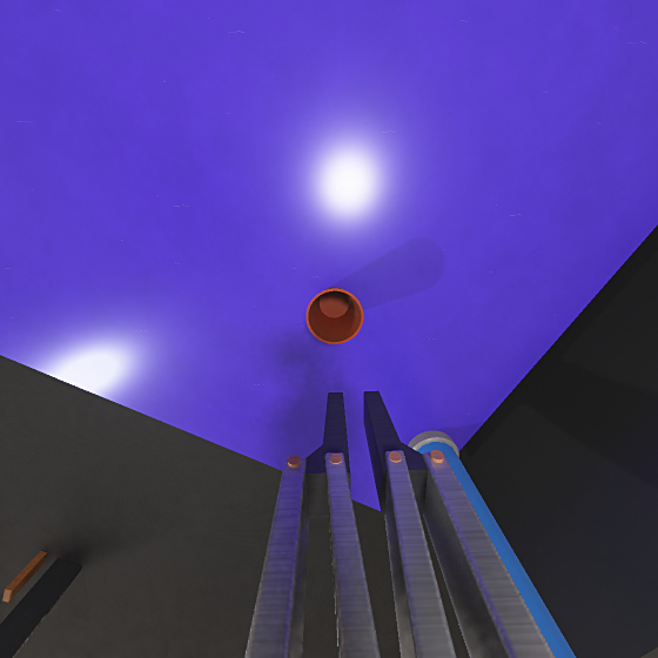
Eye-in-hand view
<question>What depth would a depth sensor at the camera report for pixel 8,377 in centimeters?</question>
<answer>145 centimetres.</answer>
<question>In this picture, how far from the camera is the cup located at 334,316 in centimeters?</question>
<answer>40 centimetres.</answer>
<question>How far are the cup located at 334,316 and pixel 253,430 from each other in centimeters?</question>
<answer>26 centimetres.</answer>
